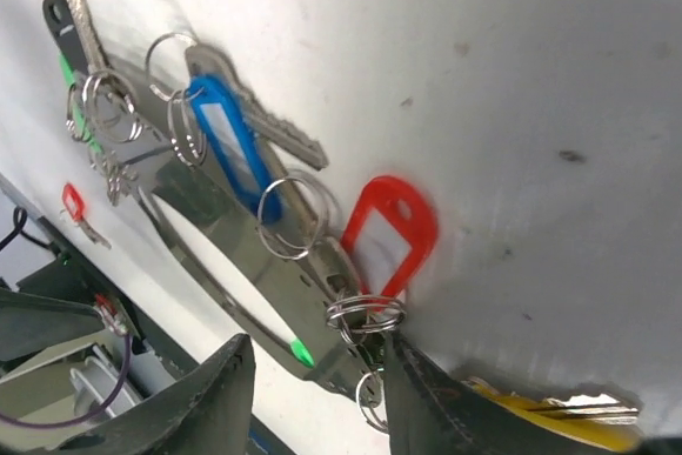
Is the pointing axis of your fingers within 0.03 metres of the red tag at pixel (389, 199)?
no
Advance the TCP 0.03 metres along its approach direction: would it remain short of the blue tag at pixel (216, 106)?
yes
The blue tag at pixel (216, 106) sideways from the fingers: how far?
left by 0.028 metres
How much more must the gripper move forward for its fingers to be level with the red tag at pixel (389, 199)?
about 0.007 metres
